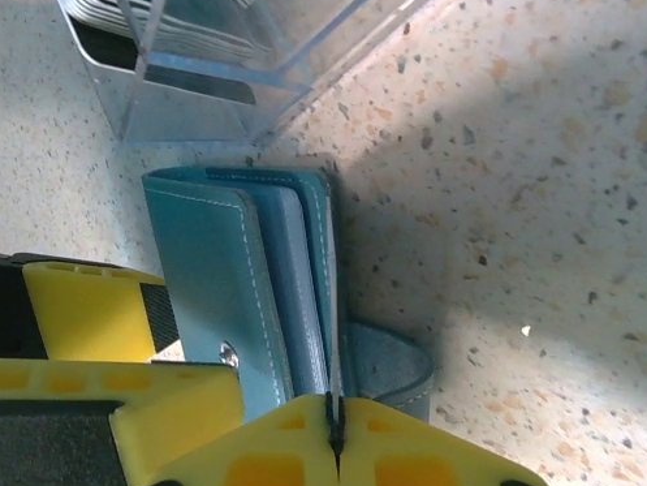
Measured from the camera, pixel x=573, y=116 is 8 centimetres away.
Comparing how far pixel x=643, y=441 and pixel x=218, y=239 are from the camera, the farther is pixel x=218, y=239.
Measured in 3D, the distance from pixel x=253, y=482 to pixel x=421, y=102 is 8 centimetres.
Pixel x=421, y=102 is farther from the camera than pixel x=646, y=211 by 2 centimetres.
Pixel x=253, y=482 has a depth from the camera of 7 centimetres.
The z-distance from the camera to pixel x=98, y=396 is 10 centimetres.
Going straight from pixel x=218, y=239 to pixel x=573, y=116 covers 9 centimetres.
